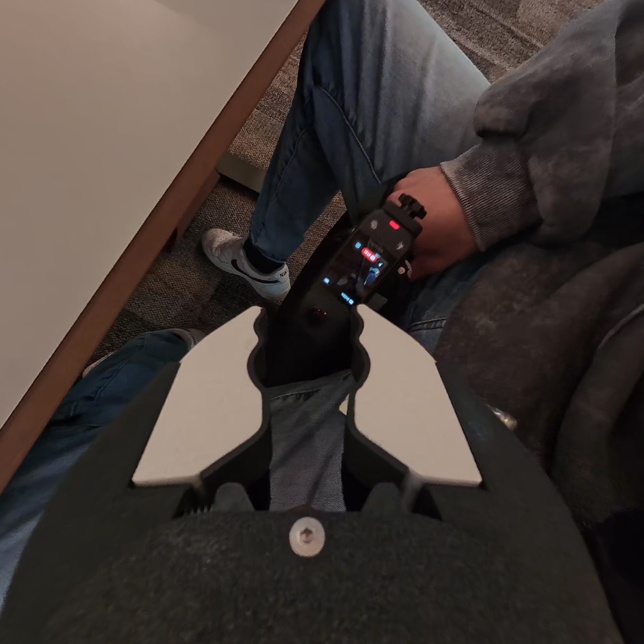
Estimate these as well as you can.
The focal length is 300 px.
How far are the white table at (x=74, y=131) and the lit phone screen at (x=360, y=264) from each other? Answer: 186 mm
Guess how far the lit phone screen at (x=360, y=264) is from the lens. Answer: 219 mm
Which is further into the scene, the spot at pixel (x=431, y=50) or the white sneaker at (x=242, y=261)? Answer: The white sneaker at (x=242, y=261)
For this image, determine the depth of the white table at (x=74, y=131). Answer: 162 mm
